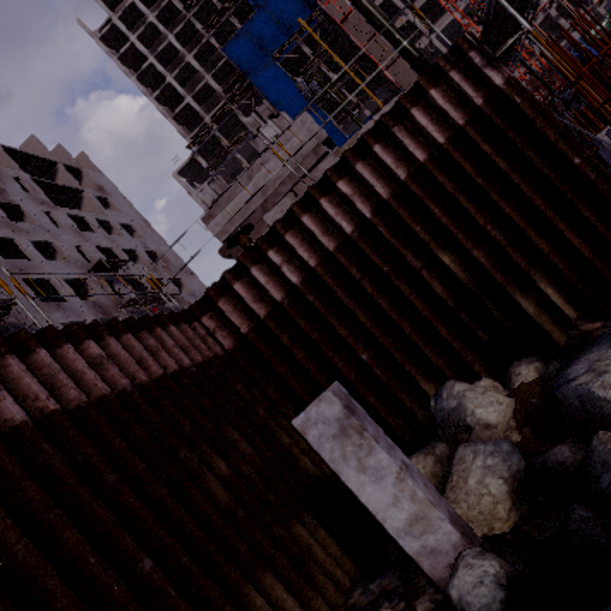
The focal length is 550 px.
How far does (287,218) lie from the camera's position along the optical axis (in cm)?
1142

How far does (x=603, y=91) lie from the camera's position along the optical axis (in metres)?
5.61

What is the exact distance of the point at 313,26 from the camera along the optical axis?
71.2 meters

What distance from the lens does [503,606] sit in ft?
17.1

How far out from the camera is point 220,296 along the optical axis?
38.6 ft

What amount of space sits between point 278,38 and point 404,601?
3088 inches

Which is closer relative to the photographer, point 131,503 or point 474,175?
point 131,503

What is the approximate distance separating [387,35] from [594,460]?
9585 millimetres

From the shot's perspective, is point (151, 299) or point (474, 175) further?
point (151, 299)

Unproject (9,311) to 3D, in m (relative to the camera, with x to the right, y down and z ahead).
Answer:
(-16.87, 0.35, 33.81)

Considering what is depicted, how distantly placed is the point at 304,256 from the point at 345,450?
5524 mm

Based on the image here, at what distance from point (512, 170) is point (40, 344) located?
8426 mm

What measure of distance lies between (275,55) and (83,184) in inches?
1119

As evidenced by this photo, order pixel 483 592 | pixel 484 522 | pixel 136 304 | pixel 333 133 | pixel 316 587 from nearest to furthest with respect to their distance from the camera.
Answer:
1. pixel 483 592
2. pixel 484 522
3. pixel 316 587
4. pixel 136 304
5. pixel 333 133

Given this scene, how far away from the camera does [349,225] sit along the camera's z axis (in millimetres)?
10981

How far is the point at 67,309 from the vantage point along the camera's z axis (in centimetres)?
4014

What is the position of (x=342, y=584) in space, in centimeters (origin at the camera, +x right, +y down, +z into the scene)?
(62, 435, 853)

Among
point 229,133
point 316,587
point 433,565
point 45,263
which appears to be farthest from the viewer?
point 229,133

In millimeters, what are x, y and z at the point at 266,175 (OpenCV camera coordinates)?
(-928, -3398, 14605)

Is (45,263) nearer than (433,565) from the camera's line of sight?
No

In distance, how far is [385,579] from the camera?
24.6ft

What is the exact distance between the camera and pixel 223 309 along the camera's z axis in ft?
38.4

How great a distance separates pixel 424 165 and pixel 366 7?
402 cm
